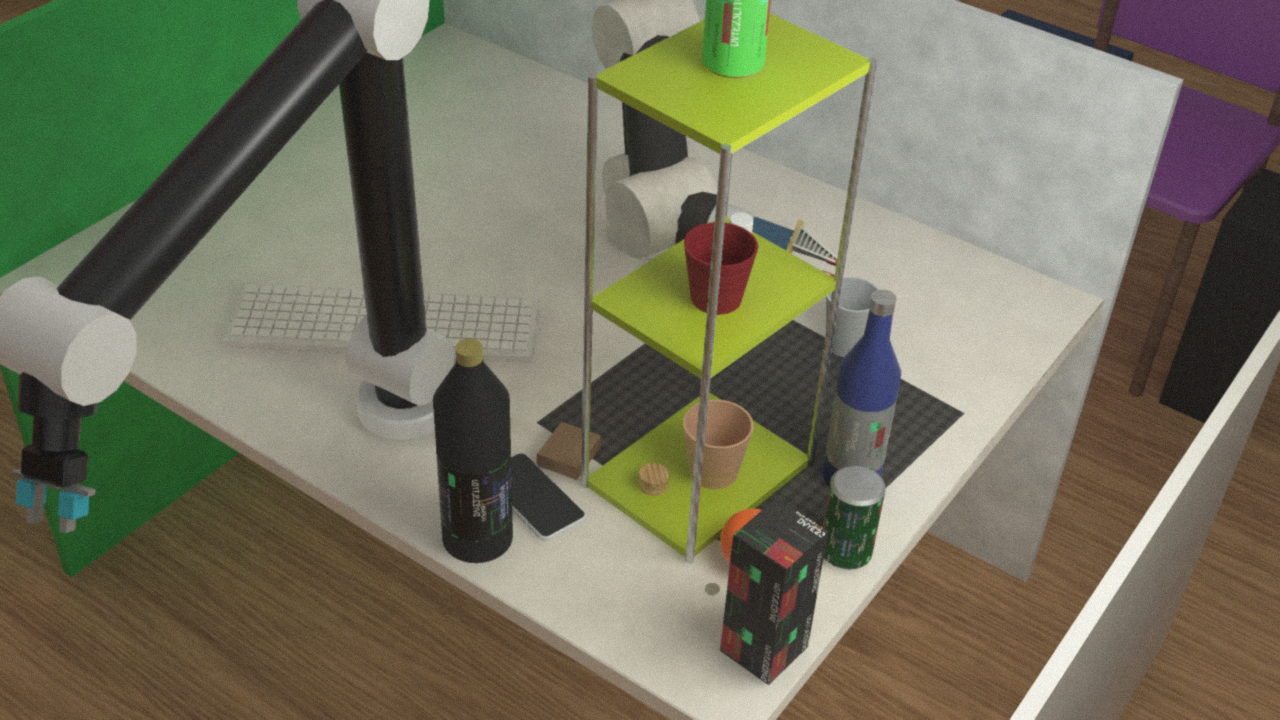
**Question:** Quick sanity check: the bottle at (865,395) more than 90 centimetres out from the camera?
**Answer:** yep

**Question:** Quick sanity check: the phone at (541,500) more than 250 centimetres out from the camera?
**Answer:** nope

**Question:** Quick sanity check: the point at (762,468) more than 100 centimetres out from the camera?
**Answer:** yep

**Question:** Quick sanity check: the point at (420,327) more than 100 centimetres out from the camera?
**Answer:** yep

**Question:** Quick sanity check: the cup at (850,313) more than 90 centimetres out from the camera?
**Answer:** yep

